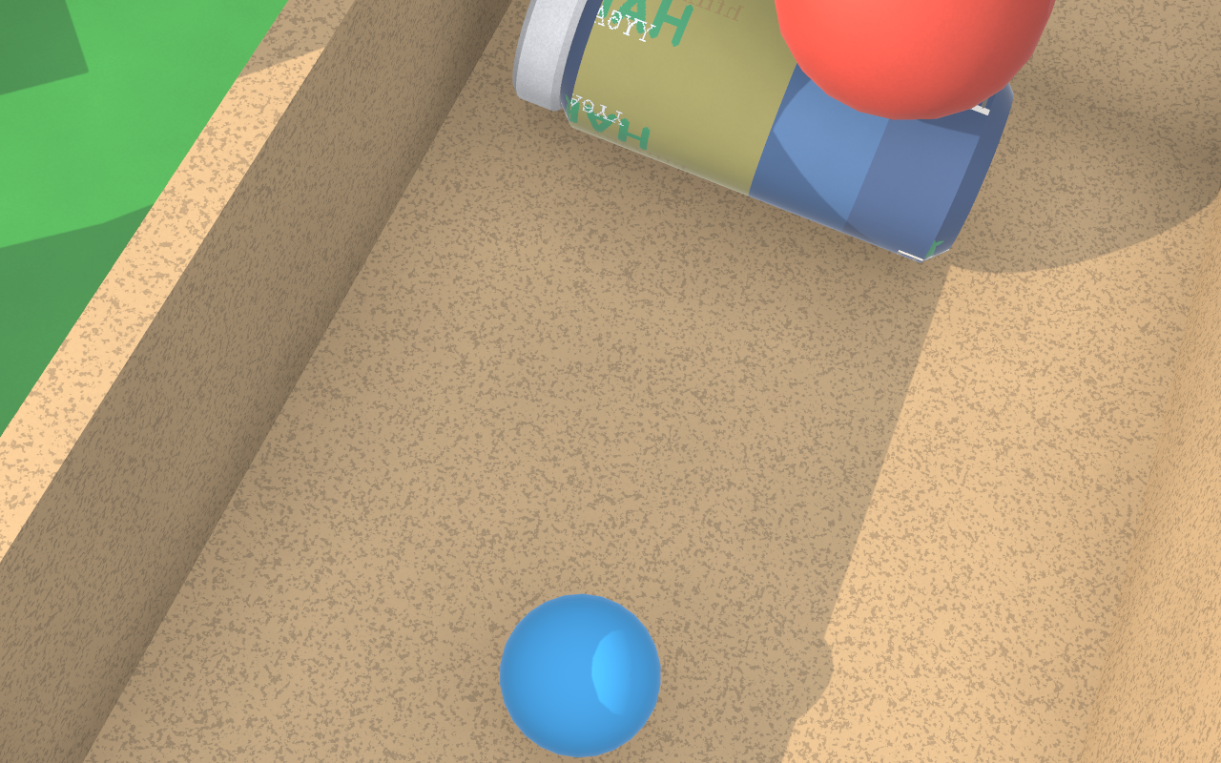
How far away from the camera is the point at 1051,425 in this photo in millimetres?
490

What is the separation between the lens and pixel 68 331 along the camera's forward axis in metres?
0.47

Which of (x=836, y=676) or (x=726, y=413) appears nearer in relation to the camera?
(x=836, y=676)

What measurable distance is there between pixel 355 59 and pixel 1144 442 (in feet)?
0.83

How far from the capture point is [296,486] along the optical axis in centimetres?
45.2

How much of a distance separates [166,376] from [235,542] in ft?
0.31

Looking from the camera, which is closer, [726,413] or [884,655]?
[884,655]

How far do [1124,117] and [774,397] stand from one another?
6.38 inches

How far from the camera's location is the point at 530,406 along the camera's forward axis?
1.549 ft

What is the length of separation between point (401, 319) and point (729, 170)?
0.10 meters

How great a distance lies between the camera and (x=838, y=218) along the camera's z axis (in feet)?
1.59

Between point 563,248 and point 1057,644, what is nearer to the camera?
point 1057,644

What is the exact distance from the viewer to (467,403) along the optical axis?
470 mm

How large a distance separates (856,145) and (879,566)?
117 mm

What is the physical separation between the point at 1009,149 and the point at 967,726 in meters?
0.19

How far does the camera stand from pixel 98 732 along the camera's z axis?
41.3 centimetres

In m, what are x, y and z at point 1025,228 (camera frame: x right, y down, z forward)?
(0.130, -0.048, 0.524)

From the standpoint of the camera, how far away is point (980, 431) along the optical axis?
48.6 centimetres

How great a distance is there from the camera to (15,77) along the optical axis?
50.8 cm

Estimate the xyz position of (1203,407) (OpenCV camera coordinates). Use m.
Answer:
(0.162, 0.007, 0.458)

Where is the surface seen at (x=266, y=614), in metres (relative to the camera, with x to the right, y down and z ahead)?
(-0.089, 0.060, 0.434)
